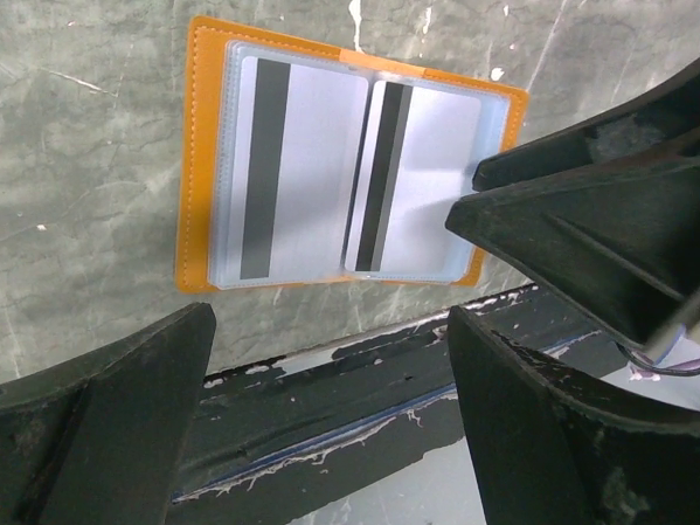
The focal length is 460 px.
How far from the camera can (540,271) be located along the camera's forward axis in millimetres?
166

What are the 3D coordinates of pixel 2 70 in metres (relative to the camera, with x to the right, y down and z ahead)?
(-0.105, -0.058, 0.136)

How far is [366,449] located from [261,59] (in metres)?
0.227

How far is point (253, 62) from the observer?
0.167 metres

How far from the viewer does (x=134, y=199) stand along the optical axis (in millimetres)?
168

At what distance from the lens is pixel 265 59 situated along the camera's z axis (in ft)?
0.546

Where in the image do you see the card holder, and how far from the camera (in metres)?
(202, 152), 0.171 metres

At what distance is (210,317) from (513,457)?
4.01 inches

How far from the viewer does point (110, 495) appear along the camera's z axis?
0.289 ft

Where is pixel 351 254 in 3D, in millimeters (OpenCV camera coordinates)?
(0, -4, 213)

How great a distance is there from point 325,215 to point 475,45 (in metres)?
0.112

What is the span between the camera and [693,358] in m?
0.389

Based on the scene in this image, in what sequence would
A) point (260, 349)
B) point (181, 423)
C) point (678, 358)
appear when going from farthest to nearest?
point (678, 358) → point (260, 349) → point (181, 423)

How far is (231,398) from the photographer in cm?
22.4

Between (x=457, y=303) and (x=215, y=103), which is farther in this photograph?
(x=457, y=303)

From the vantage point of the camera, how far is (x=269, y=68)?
0.545ft

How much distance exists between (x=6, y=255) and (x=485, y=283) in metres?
0.247

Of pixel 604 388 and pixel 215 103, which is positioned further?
pixel 215 103
